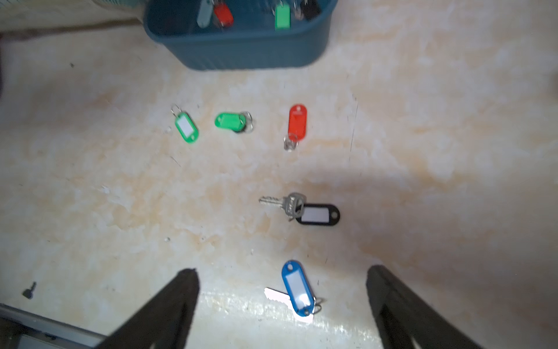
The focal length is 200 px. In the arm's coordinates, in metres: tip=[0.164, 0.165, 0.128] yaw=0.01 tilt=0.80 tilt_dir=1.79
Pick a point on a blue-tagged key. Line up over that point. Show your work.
Blue-tagged key: at (298, 285)
Going straight down, the gripper lands at: (305, 259)
Error right in the picture: about -0.008 m
Error up in the picture: about -0.022 m
Picture right, in the arm's axes = (cos(yaw), sin(yaw)) = (cos(0.01), sin(0.01)) = (1.000, 0.010)
Picture up, in the arm's axes = (-sin(yaw), cos(yaw)) = (-0.010, 1.000)
Move = error right * picture right + error up * picture up = -0.008 * (1.000, 0.010) + (-0.022) * (-0.010, 1.000) = (-0.008, -0.022) m
New position = tip + move = (0.164, 0.165) + (-0.008, -0.022) = (0.156, 0.143) m
Distance to move = sqrt((-0.008)^2 + (-0.022)^2) = 0.023 m
Lined up before moving (within 0.02 m)? 0.023 >= 0.02, so no
